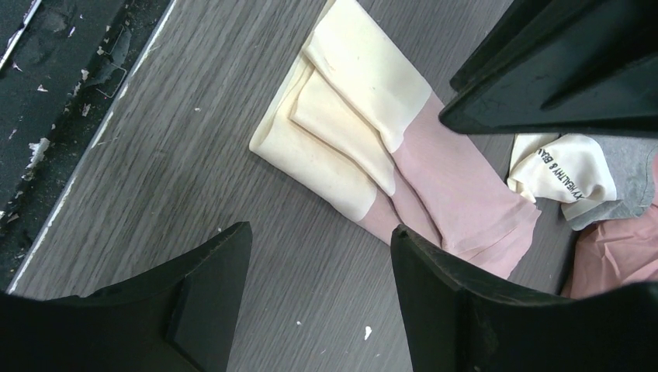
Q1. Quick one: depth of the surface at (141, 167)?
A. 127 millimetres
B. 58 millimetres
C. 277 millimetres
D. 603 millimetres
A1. A.

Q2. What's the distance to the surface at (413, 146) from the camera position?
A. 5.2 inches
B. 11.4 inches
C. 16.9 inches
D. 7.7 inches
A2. D.

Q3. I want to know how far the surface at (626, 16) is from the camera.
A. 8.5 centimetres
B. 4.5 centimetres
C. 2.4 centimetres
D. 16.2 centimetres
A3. A.

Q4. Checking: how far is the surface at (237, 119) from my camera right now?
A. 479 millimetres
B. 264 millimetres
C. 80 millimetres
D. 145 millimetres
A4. D.

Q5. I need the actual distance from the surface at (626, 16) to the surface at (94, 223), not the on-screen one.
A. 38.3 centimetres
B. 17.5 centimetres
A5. B.

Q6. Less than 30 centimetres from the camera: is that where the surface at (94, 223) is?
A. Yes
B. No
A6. A.

